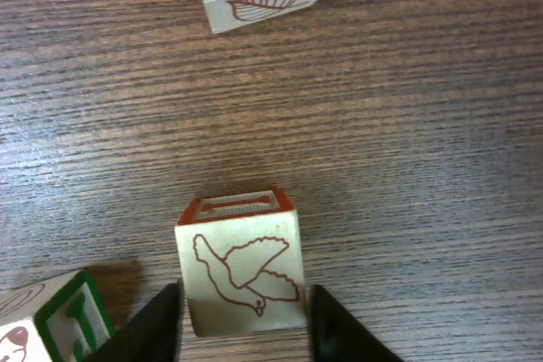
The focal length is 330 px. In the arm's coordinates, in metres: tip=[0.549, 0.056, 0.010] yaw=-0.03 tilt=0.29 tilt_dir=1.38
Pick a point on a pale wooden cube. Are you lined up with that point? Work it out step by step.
Pale wooden cube: pixel (231, 14)
Spot straight below the gripper: (244, 299)
Offset right in the picture ≈ -0.004 m
Offset up in the picture ≈ 0.085 m
Picture right, in the arm's axes = (cos(yaw), sin(yaw)) = (cos(-0.03), sin(-0.03)) = (1.000, -0.030)
Picture up, in the arm's axes = (-sin(yaw), cos(yaw)) = (0.030, 1.000)
Move = offset right · picture right + offset up · picture up = -0.004 · (1.000, -0.030) + 0.085 · (0.030, 1.000) = (-0.001, 0.085) m
Goal = tip + move = (0.549, 0.056) + (-0.001, 0.085) = (0.548, 0.141) m
Length of the move = √((-0.001)² + 0.085²) = 0.085 m
Lined up (within 0.02 m)? 0.085 ≥ 0.02, so no
